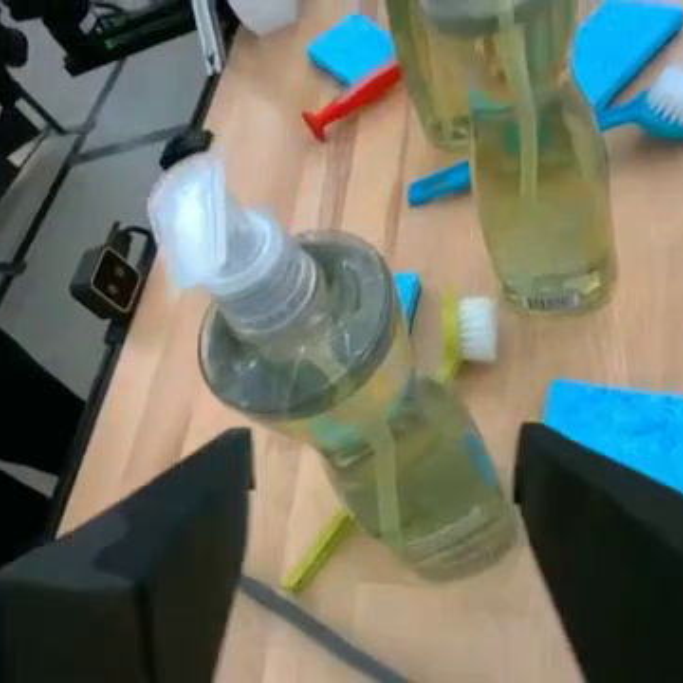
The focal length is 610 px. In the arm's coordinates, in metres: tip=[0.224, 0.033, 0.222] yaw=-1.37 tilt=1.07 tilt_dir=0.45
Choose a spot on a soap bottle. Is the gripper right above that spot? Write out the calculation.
Soap bottle: at (306, 363)
Spot straight below the gripper: (546, 663)
Offset right in the image ≈ -0.026 m
Offset up in the image ≈ 0.043 m
Image right, in the arm's axes = (cos(yaw), sin(yaw)) = (cos(-1.37), sin(-1.37)) = (0.199, -0.980)
Image up, in the arm's axes = (-sin(yaw), cos(yaw)) = (0.980, 0.199)
Move = offset right × image right + offset up × image up = -0.026 × (0.199, -0.980) + 0.043 × (0.980, 0.199) = (0.037, 0.034) m
Target = tip + move = (0.224, 0.033) + (0.037, 0.034) = (0.261, 0.067) m
Distance to move = √(0.037² + 0.034²) = 0.050 m
Lined up (within 0.02 m)? 0.050 ≥ 0.02, so no
